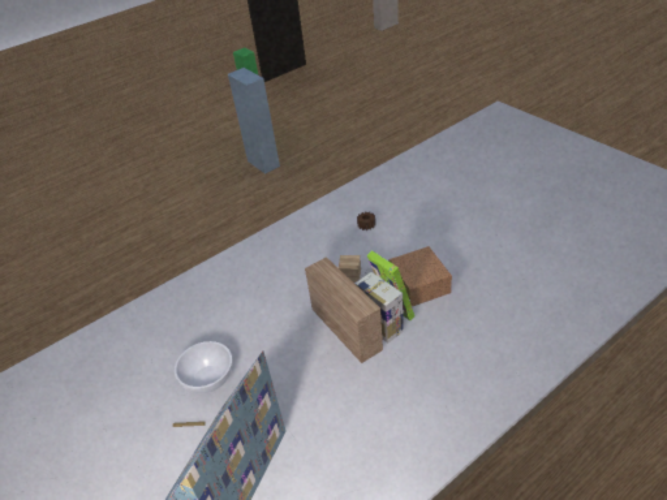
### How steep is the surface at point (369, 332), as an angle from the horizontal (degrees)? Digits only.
90

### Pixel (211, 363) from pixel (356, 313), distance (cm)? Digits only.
23.1

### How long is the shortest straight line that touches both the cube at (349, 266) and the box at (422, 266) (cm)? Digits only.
4.8

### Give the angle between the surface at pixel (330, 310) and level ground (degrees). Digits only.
90

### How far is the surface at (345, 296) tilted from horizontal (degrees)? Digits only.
1

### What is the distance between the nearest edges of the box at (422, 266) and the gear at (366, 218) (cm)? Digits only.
12.2

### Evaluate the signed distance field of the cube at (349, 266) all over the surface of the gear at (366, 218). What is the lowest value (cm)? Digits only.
9.8

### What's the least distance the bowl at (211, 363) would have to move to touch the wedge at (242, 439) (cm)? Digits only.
2.6

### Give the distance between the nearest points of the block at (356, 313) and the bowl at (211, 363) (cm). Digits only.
14.7

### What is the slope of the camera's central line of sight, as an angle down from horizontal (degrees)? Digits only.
42

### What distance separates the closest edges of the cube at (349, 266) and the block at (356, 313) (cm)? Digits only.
3.5

